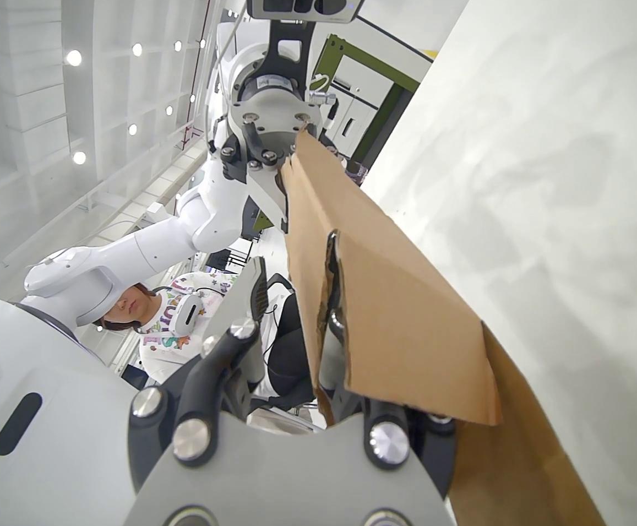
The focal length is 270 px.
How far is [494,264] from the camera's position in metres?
0.235

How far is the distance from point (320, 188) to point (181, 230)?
0.432 metres

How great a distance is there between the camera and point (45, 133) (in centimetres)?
309.5

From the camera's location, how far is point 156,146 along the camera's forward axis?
4993mm

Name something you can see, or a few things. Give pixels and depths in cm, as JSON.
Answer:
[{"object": "carton", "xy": [398, 320], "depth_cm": 8.0}]

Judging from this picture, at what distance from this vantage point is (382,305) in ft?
0.264

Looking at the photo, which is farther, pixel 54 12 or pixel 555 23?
pixel 54 12

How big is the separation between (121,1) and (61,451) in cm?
533.1

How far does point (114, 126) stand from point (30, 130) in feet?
4.131

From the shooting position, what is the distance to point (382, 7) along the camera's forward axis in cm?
220.4

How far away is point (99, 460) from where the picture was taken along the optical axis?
1.004ft

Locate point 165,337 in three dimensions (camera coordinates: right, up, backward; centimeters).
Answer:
(-52.1, -25.0, -85.2)

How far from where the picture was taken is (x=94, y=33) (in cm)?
290.8

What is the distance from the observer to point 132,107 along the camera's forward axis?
408.9cm

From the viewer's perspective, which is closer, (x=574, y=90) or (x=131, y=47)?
(x=574, y=90)

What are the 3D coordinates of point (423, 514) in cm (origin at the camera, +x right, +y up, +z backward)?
(2.1, -4.9, -4.9)

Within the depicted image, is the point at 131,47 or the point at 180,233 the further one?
the point at 131,47

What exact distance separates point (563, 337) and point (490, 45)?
0.337 m
